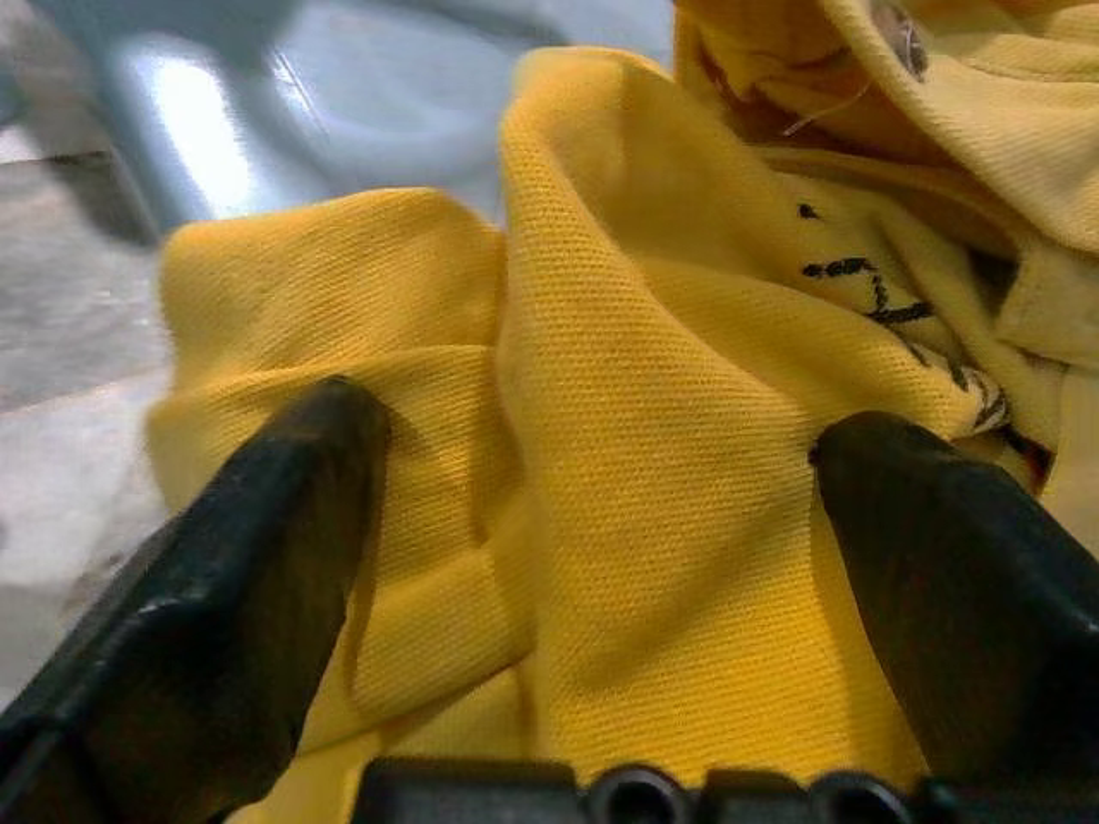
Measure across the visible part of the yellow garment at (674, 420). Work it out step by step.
Actual size ≈ 13.8 cm
Edges: (153, 457), (1055, 394)
Size in the image = √((1055 − 153)² + (457 − 394)²) = 904 px
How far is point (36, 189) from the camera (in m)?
0.835
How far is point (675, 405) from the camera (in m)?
0.092
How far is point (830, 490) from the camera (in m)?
0.098
